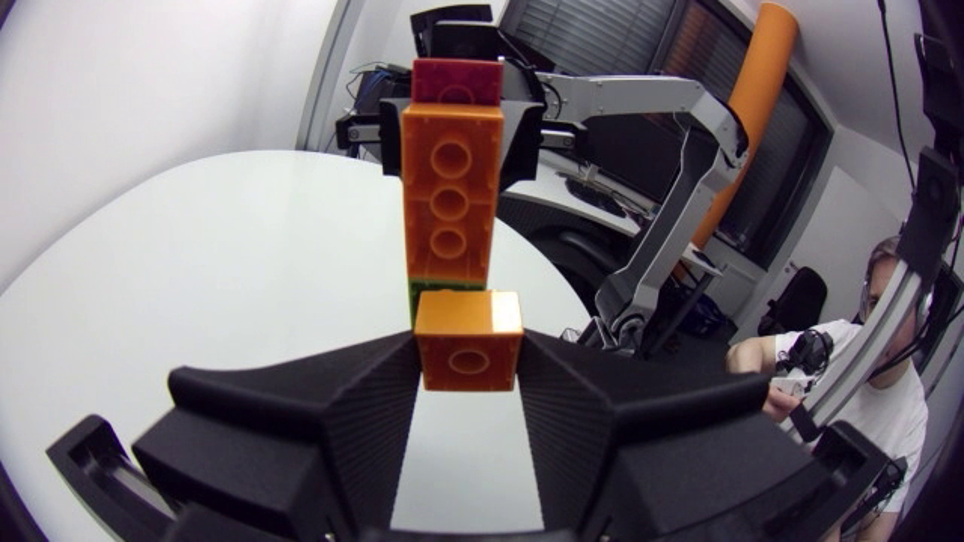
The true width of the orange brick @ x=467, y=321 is 1.1 inches.
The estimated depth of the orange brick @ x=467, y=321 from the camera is 3.7 inches.
